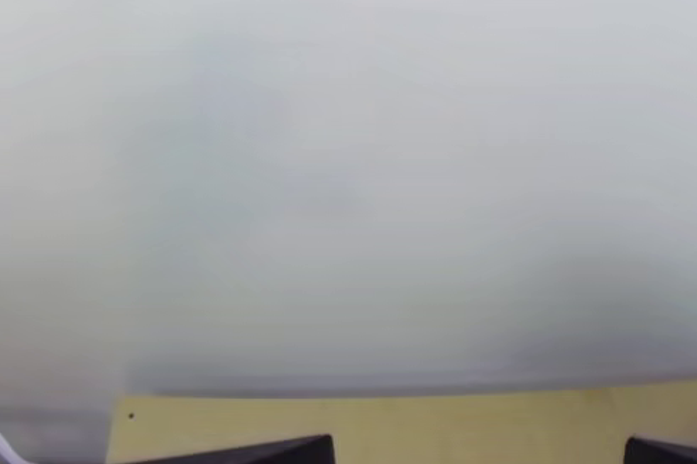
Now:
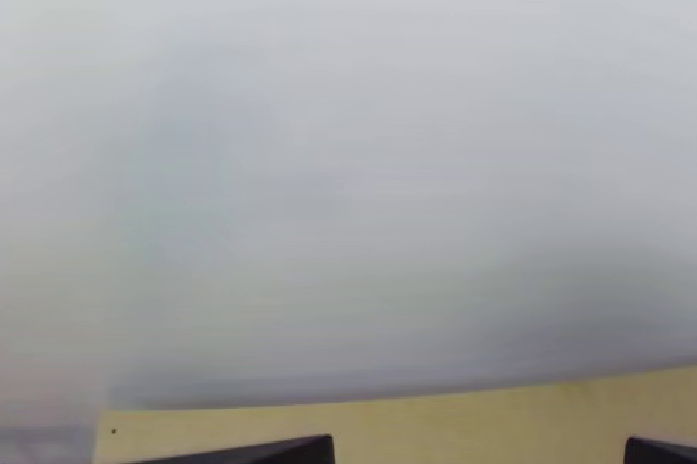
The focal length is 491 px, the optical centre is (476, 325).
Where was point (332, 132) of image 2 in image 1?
[367, 129]
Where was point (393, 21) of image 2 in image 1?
[433, 22]
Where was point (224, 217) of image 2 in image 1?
[253, 208]
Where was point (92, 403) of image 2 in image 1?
[107, 388]
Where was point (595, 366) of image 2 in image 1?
[611, 374]
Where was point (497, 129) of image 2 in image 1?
[530, 134]
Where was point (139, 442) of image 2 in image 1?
[154, 428]
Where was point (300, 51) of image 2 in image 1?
[338, 46]
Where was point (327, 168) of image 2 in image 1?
[359, 164]
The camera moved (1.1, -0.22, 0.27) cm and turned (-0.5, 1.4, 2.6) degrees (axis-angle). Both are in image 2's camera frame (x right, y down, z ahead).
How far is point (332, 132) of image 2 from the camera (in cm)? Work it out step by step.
In image 1: (367, 129)
Lens distortion: too large to triangulate
Estimated depth ≈ 35.6 cm
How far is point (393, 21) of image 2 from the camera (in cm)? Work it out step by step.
In image 1: (433, 22)
Lens distortion: too large to triangulate
Estimated depth ≈ 29.9 cm
